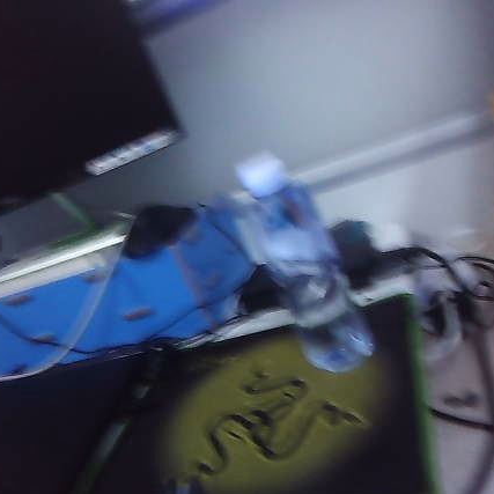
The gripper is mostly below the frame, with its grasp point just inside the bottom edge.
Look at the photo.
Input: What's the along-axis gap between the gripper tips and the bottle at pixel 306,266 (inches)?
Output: ~11.6 inches
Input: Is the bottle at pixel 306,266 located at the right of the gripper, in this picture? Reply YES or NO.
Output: YES
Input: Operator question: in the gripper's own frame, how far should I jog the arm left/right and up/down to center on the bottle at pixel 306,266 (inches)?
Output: right by 2.4 inches, down by 5.0 inches
